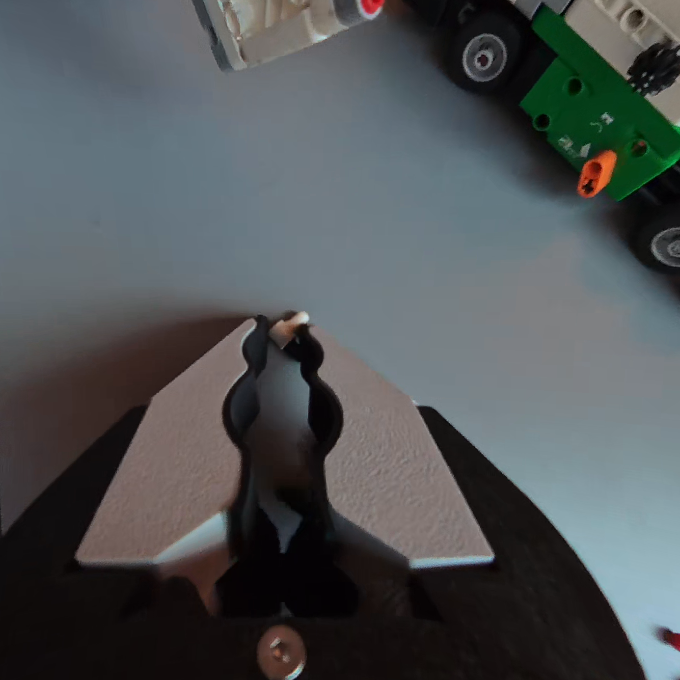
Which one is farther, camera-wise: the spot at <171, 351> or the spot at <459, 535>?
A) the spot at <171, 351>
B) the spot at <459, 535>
A)
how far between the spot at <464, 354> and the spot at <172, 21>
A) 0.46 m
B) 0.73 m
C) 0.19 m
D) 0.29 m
C)
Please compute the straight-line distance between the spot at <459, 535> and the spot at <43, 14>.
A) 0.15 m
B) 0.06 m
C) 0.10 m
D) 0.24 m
D)
